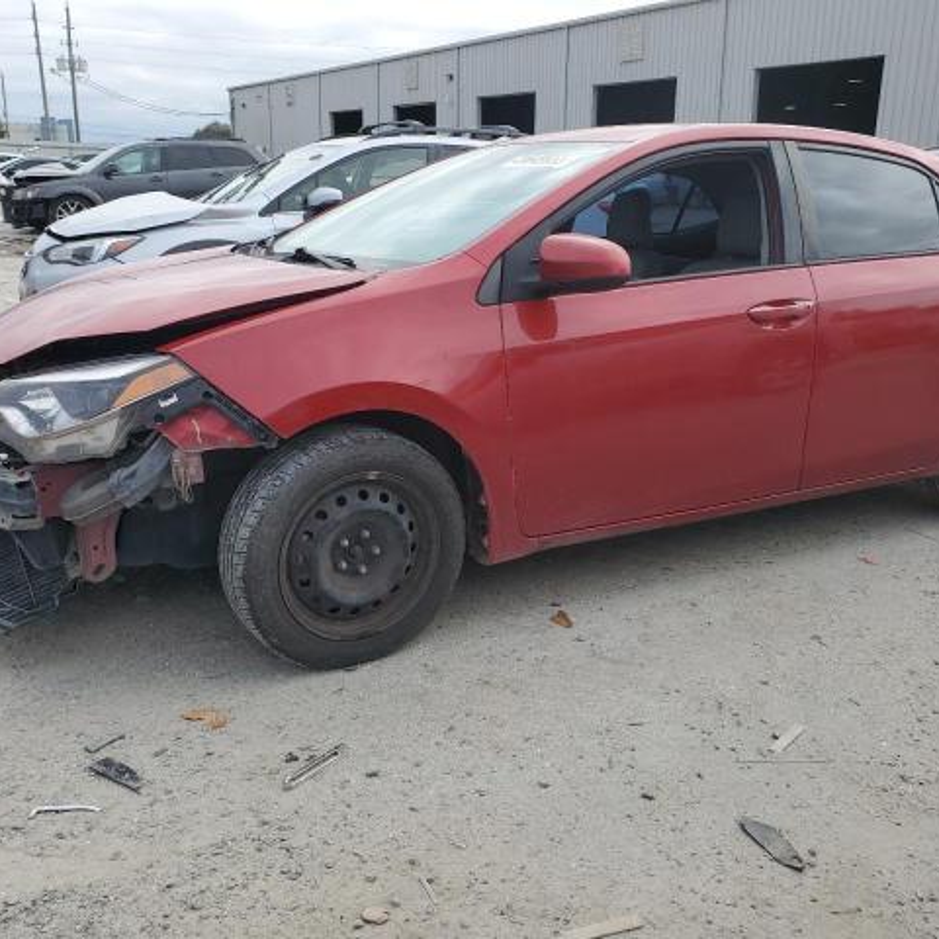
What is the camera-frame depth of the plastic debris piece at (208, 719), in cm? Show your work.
Opposite edges: (182, 713), (228, 723)
True size parallel to the image plane ≈ 13.9 cm
Apparent size = √((228 - 182)² + (723 - 713)²) = 47 px
Focal length ≈ 1060 px
Distance = focal length × true size / apparent size = 1060 × 13.9 / 47 = 313.5 cm
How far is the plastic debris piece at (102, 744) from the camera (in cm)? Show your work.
Opposite edges: (85, 753), (125, 736)
True size parallel to the image plane ≈ 12.3 cm
Apparent size = √((125 - 85)² + (753 - 736)²) = 43 px
Distance = focal length × true size / apparent size = 1060 × 12.3 / 43 = 303.2 cm
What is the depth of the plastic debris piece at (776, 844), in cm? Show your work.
Opposite edges: (743, 816), (804, 870)
True size parallel to the image plane ≈ 20.1 cm
Apparent size = √((804 - 743)² + (870 - 816)²) = 81 px
Distance = focal length × true size / apparent size = 1060 × 20.1 / 81 = 263.0 cm
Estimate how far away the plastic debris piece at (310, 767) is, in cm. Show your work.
Opposite edges: (282, 788), (341, 743)
True size parallel to the image plane ≈ 20.1 cm
Apparent size = √((341 - 282)² + (788 - 743)²) = 74 px
Distance = focal length × true size / apparent size = 1060 × 20.1 / 74 = 287.9 cm
